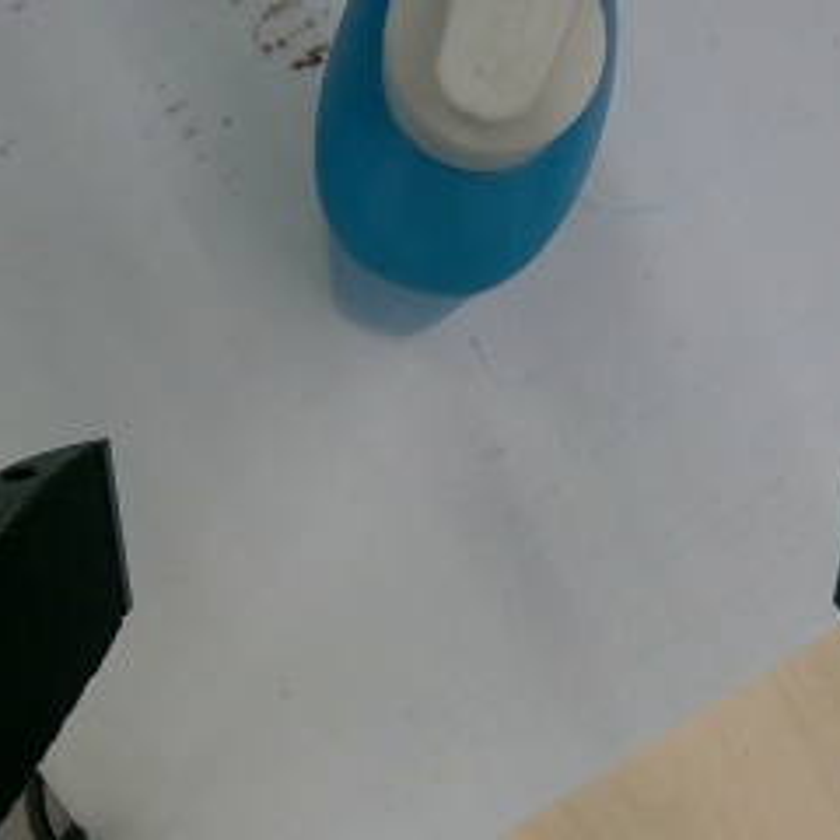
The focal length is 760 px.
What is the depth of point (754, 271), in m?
0.311
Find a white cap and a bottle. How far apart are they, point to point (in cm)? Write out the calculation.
White cap: at (495, 61), depth ≈ 9.9 cm
Bottle: at (463, 103), depth ≈ 10.1 cm
Difference in the image plane ≈ 0.6 cm
Depth difference = 10.1 - 9.9 = 0.2 cm
Total distance = sqrt(difference in the image plane^2 + depth difference^2) = sqrt(0.6^2 + 0.2^2) = 0.6 cm
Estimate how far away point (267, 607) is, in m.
0.306
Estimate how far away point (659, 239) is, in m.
0.307
